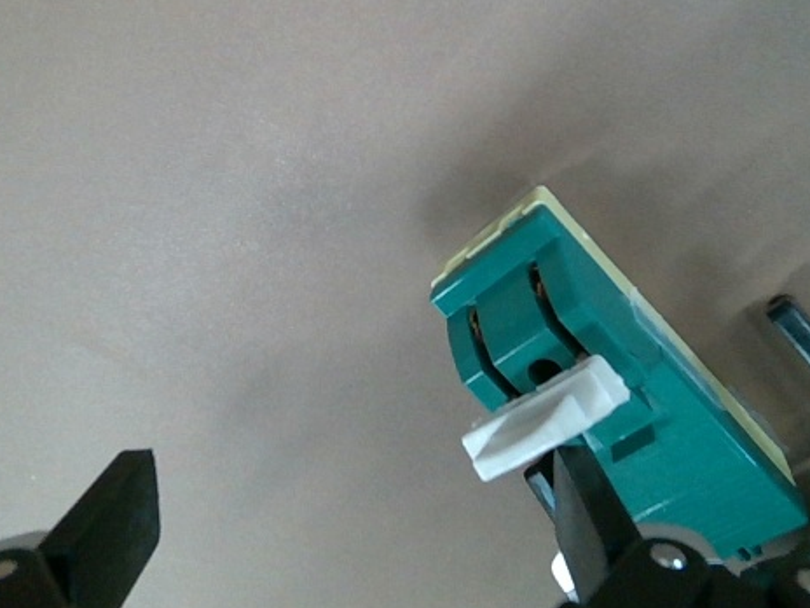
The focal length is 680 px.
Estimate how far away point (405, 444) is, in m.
0.247
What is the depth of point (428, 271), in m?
0.223
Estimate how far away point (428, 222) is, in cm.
21.7
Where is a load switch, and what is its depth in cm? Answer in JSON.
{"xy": [624, 386], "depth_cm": 15.9}
